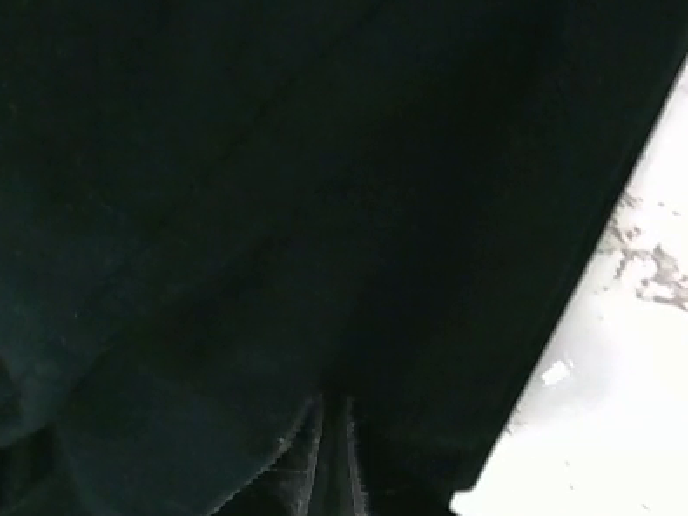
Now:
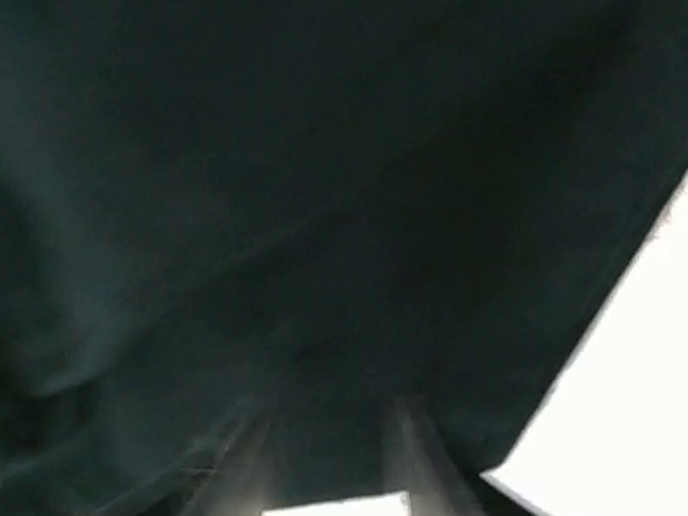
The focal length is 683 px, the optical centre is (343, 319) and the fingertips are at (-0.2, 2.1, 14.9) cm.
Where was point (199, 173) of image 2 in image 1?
[96, 216]
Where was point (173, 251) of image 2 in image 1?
[83, 299]
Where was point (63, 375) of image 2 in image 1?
[15, 425]
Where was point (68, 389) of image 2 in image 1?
[24, 437]
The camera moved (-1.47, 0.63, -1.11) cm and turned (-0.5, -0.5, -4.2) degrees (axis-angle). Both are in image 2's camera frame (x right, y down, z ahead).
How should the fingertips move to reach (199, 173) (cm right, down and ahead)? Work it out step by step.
Same point in image 1: (96, 216)
Lens distortion: small
Without the rotation = (96, 216) rotated by (0.5, 0.5, 4.2) degrees = (111, 193)
Disparity in x = 111 - 199 = -88 px
Pixels from centre = 111 - 343 = -232 px
Depth = (focal length * move right - pixels from centre * move ahead) / disparity = (683 * (-1.47) - (-232) * (-1.11)) / (-88) = (-1004.01 - 257.52) / (-88) = -1261.53 / (-88) = 14.3 cm
Right of the camera = (x - centre x) * depth / focal length = (199 - 343) * 14.3 / 683 = -3.0 cm
Down from the camera = (y - centre y) * depth / focal length = (173 - 319) * 14.3 / 683 = -3.1 cm
From the fingertips = (right, down, depth) - fingertips = (-3.0, -3.1, 14.3) - (-0.2, 2.1, 14.9) = (-2.8, -5.2, -0.6) cm
Between the fingers? no
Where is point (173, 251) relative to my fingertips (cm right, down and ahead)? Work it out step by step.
Same point in image 1: (83, 299)
Lens distortion: small
Without the rotation = (83, 299) rotated by (0.5, 0.5, 4.2) degrees = (92, 274)
Disparity in x = 92 - 173 = -81 px
Pixels from centre = 92 - 343 = -251 px
Depth = (focal length * move right - pixels from centre * move ahead) / disparity = (683 * (-1.47) - (-251) * (-1.11)) / (-81) = (-1004.01 - 278.61) / (-81) = -1282.62 / (-81) = 15.8 cm
Right of the camera = (x - centre x) * depth / focal length = (173 - 343) * 15.8 / 683 = -3.9 cm
Down from the camera = (y - centre y) * depth / focal length = (251 - 319) * 15.8 / 683 = -1.6 cm
From the fingertips = (right, down, depth) - fingertips = (-3.9, -1.6, 15.8) - (-0.2, 2.1, 14.9) = (-3.7, -3.7, 0.9) cm
Between the fingers? no
